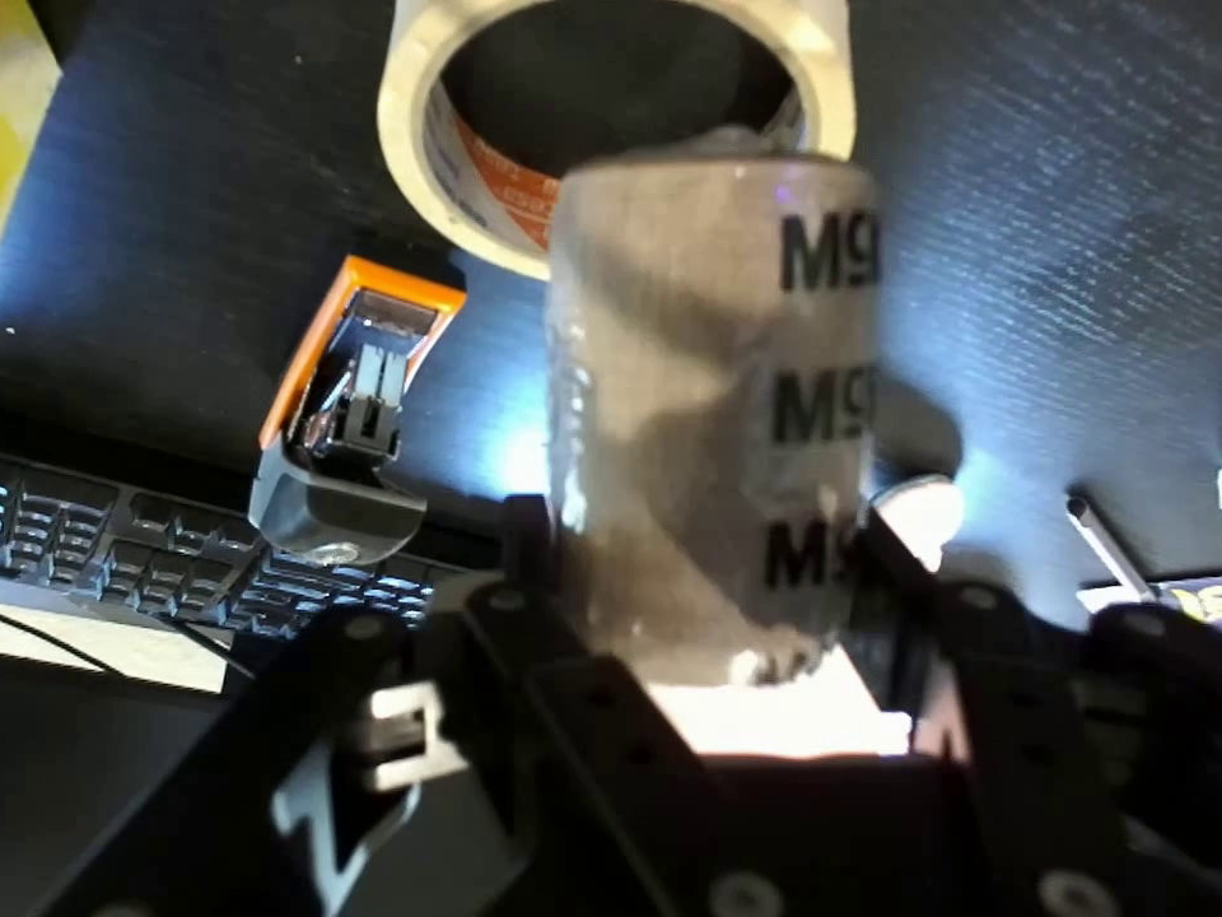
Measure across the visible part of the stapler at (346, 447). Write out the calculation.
Physical span ≈ 8.3 cm
Edges: (325, 565), (381, 264)
Span in pixels = √((381 - 325)² + (565 - 264)²) = 306 px
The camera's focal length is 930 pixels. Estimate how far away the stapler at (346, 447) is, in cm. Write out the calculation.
Distance from the camera = focal length · physical span / span in pixels = 930 · 8.3 / 306 = 25.2 cm
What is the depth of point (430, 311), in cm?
26.3
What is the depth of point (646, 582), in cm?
14.5
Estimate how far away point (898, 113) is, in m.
0.204
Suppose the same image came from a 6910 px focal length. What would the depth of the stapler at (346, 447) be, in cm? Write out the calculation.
Distance from the camera = focal length · physical span / span in pixels = 6910 · 8.3 / 306 = 187.4 cm
